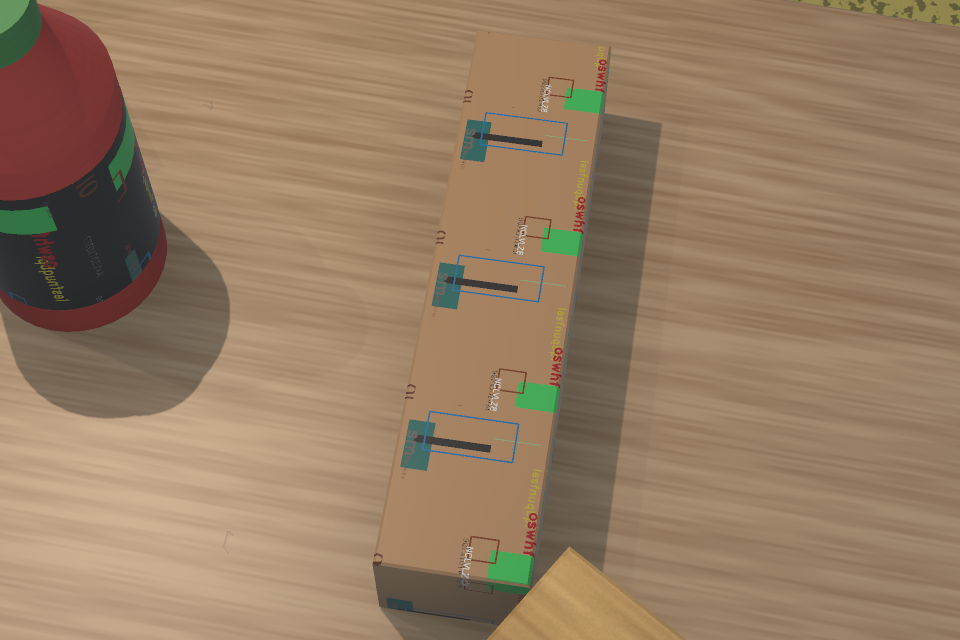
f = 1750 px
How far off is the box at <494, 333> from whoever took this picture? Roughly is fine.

Roughly 52 cm from the viewpoint.

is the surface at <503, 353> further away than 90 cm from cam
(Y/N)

N

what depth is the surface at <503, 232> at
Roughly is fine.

It's roughly 54 cm from the lens.

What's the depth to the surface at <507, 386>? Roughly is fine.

Maybe 52 cm.

